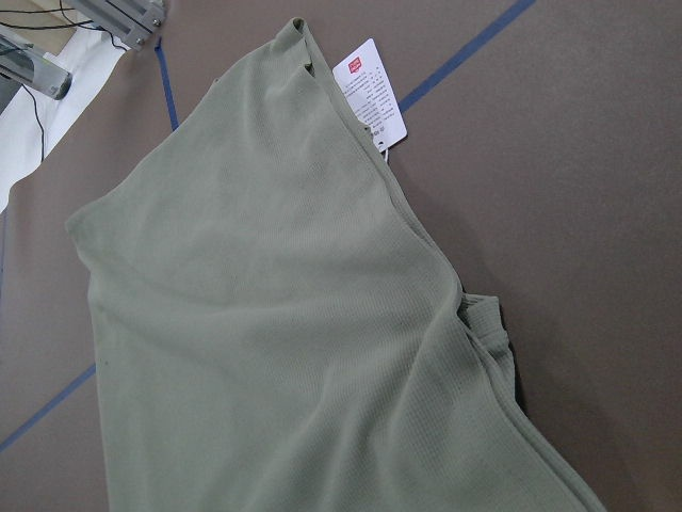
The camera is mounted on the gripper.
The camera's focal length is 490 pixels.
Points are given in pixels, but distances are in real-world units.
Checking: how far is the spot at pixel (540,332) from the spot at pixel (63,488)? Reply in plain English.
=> distance from the spot at pixel (540,332) to the spot at pixel (63,488) is roughly 44.2cm
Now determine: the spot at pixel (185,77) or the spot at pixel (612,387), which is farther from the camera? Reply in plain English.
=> Comparing how far the spot at pixel (185,77) and the spot at pixel (612,387) are from the camera, the farther is the spot at pixel (185,77).
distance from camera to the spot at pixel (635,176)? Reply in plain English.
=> The spot at pixel (635,176) has a depth from the camera of 23.8cm.
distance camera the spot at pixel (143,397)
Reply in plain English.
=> In camera coordinates, the spot at pixel (143,397) has a depth of 41.0cm.
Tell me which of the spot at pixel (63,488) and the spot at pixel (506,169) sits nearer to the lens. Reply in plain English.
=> From the camera's viewpoint, the closer of the spot at pixel (63,488) and the spot at pixel (506,169) is the spot at pixel (506,169).
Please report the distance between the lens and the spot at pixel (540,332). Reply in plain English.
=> The estimated depth of the spot at pixel (540,332) from the camera is 24.3cm.
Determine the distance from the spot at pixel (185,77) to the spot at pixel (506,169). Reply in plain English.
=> The distance of the spot at pixel (185,77) from the spot at pixel (506,169) is about 40.2cm.
